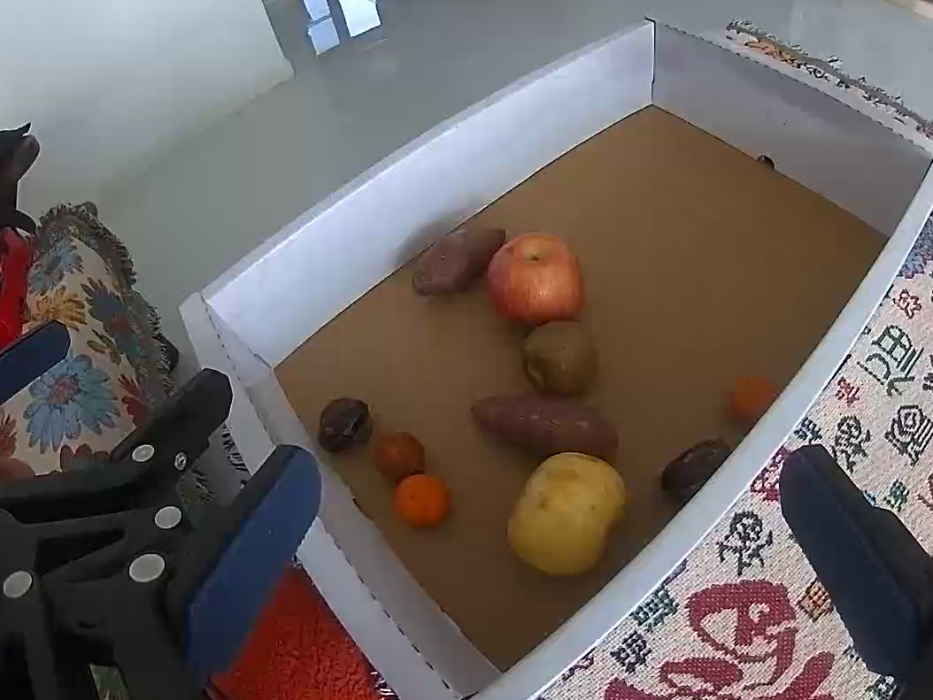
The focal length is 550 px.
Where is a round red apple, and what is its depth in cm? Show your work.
Location: (535, 279)
Edges: (487, 287), (581, 271)
Size in pixels = √((581 − 487)² + (287 − 271)²) = 95 px
True size ≈ 6.2 cm
Distance = focal length × true size / size in pixels = 550 × 6.2 / 95 = 35.9 cm
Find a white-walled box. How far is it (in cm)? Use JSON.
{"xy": [397, 196], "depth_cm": 37.2}
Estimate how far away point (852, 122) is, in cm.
35.6
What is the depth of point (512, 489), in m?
0.306
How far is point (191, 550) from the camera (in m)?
0.065
